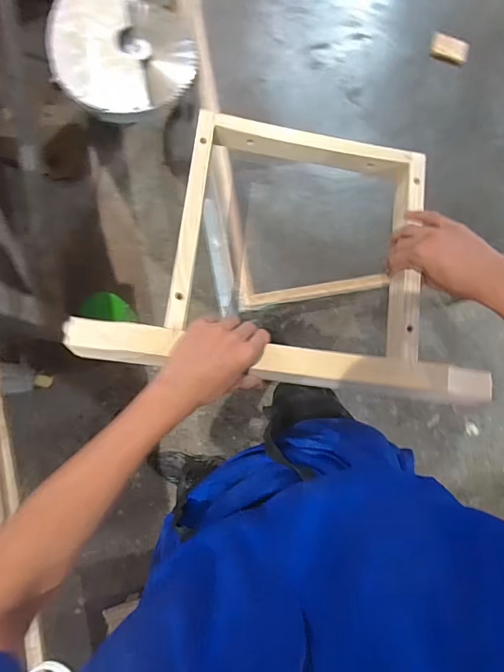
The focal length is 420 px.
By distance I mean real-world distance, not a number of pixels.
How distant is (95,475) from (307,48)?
0.811m

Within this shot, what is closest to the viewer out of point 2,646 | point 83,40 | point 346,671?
point 346,671

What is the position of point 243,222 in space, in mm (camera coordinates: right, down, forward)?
(-14, -201, 744)

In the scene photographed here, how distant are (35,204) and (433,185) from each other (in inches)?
40.04

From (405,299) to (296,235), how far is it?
0.307m

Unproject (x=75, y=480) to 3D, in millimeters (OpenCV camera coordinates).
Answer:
(-152, 125, 368)

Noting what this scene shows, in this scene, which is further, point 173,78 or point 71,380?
point 71,380

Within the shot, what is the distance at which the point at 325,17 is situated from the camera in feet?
2.589

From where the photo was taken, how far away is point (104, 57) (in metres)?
0.725

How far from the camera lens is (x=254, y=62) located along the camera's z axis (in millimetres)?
781

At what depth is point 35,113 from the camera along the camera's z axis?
4.394 ft

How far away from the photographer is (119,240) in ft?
4.852

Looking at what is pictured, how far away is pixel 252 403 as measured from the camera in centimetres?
142.5

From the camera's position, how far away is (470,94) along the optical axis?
2.617 ft

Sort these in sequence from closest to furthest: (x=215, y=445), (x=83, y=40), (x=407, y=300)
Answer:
(x=407, y=300) → (x=83, y=40) → (x=215, y=445)

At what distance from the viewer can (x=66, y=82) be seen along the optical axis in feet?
2.414

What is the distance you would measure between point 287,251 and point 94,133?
42.34 inches

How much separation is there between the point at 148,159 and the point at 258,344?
1318 millimetres

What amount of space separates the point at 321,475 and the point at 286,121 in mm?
648

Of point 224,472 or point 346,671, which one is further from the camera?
point 224,472

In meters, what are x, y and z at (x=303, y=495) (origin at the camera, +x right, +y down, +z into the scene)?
(0.044, 0.137, 0.361)

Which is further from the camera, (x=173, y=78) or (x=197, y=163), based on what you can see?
(x=173, y=78)

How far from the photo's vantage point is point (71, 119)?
5.090 ft
